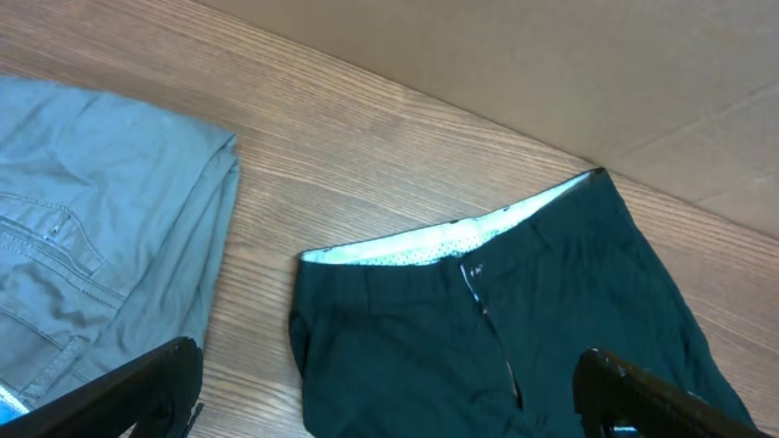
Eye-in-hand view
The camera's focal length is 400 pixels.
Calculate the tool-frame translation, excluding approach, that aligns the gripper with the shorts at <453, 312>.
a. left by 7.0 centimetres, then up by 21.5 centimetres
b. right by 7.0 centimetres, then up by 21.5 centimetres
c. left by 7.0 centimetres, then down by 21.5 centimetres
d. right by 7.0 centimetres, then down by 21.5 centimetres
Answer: d
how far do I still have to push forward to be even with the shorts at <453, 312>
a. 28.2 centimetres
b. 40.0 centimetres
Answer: a
